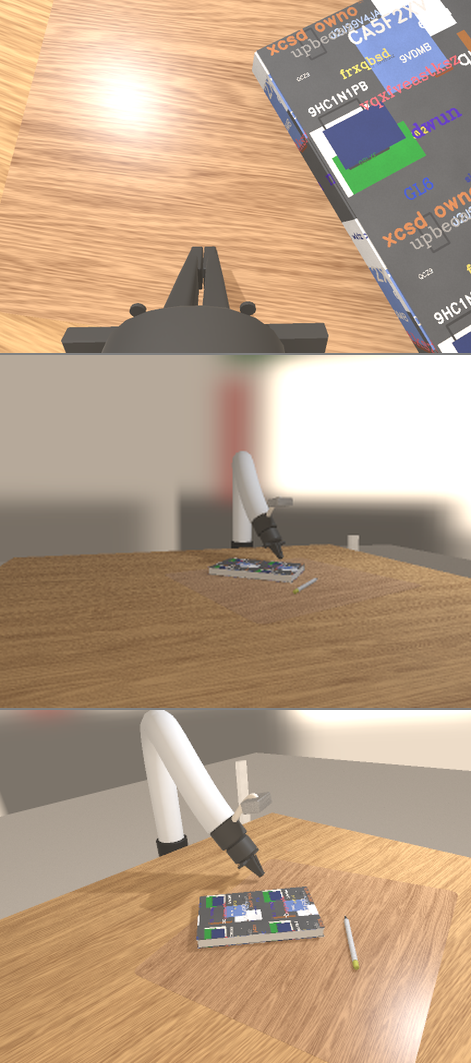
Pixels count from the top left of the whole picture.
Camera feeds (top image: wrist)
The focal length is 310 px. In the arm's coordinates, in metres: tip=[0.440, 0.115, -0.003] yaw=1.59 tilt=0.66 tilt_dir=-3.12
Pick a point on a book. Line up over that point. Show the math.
Book: at (443, 171)
Spot straight below the gripper: (205, 256)
Gap right in the image ≈ 0.121 m
Gap up in the image ≈ 0.040 m
Image right, in the arm's axes = (cos(yaw), sin(yaw)) = (cos(1.59), sin(1.59)) = (-0.019, 1.000)
Image up, in the arm's axes = (-sin(yaw), cos(yaw)) = (-1.000, -0.019)
Move = gap right × image right + gap up × image up = 0.121 × (-0.019, 1.000) + 0.040 × (-1.000, -0.019) = (-0.042, 0.120) m
New position = tip + move = (0.440, 0.115) + (-0.042, 0.120) = (0.398, 0.235) m
Distance to move = √((-0.042)² + 0.120²) = 0.127 m
Lined up before moving (within 0.02 m)? 0.127 ≥ 0.02, so no
